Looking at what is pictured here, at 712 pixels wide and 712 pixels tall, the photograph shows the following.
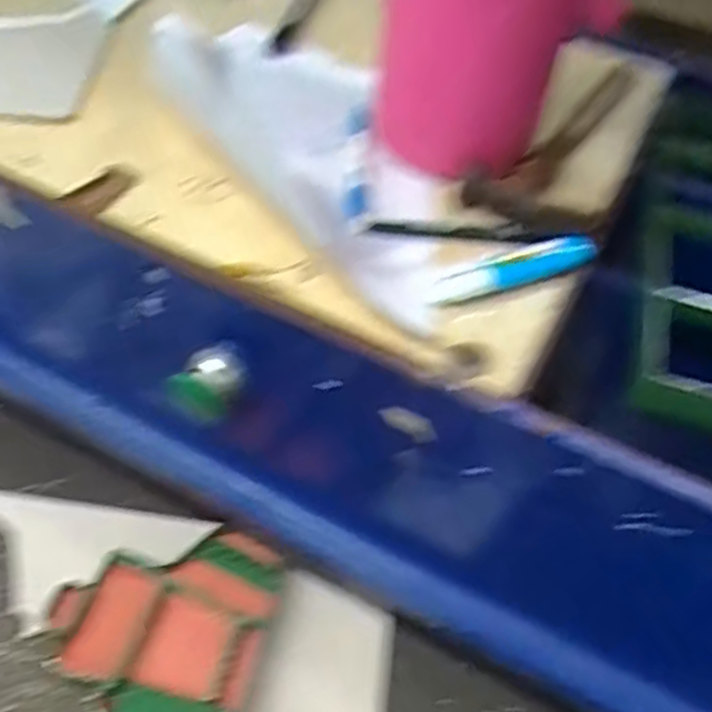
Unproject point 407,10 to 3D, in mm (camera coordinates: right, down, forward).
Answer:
(30, -202, 433)

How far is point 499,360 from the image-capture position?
15.99 inches

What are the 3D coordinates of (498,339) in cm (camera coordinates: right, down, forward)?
(8.1, -1.0, 42.0)

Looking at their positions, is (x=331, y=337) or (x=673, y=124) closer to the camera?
(x=331, y=337)

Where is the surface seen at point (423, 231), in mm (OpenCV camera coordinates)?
(42, -77, 463)

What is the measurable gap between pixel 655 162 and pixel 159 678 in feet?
1.711

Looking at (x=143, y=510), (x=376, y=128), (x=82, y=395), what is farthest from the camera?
(x=143, y=510)

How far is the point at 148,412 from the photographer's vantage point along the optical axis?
55.4 cm

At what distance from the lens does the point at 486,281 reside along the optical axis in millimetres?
426

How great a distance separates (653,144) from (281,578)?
444 mm

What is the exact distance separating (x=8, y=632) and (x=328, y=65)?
541 millimetres

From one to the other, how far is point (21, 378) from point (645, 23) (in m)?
1.089

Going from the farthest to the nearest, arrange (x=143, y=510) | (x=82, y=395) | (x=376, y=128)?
1. (x=143, y=510)
2. (x=82, y=395)
3. (x=376, y=128)

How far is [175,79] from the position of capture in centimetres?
45.3

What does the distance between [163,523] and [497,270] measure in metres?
0.397

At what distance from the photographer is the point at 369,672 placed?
58.4cm

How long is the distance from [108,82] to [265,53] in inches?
6.33

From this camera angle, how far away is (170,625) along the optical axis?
582 mm

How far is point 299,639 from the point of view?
584mm

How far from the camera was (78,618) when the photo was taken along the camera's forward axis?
1.919ft

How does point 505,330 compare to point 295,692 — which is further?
point 295,692

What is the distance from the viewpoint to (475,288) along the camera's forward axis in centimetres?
42.8
